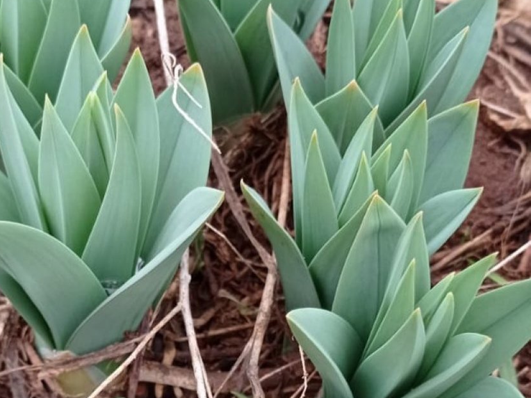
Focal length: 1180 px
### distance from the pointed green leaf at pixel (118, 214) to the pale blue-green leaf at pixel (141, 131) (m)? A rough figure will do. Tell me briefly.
It's about 0.05 m.

